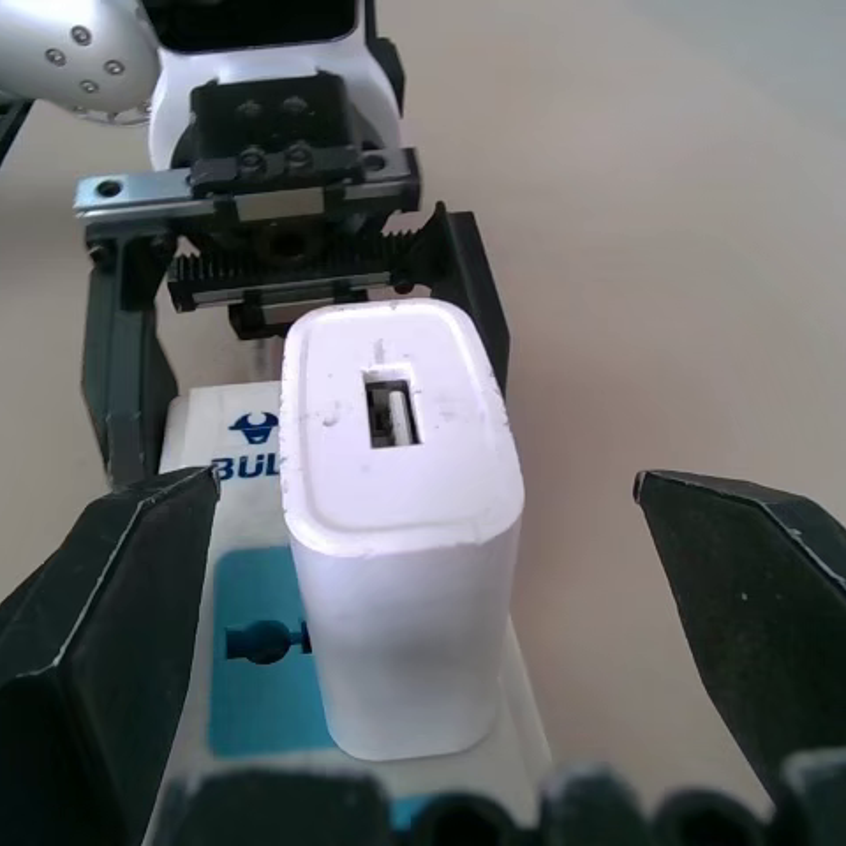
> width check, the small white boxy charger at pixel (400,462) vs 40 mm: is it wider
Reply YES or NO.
NO
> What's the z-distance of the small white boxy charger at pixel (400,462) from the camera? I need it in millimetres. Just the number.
82
